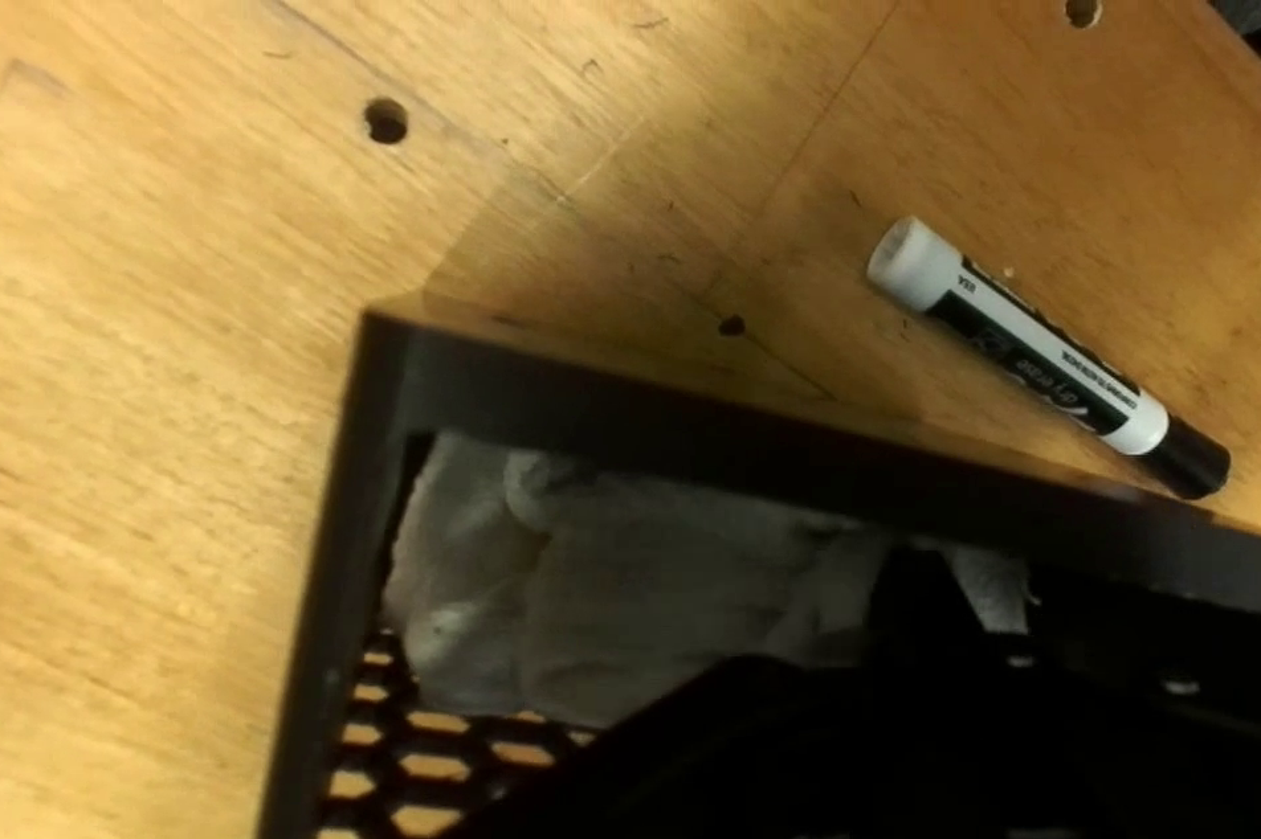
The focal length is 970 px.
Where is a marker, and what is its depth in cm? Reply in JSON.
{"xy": [1049, 364], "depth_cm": 24.6}
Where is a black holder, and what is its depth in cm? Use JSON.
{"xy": [738, 451], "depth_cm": 10.7}
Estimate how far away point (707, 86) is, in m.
0.228
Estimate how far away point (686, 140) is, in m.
0.229
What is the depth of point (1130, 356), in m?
0.272
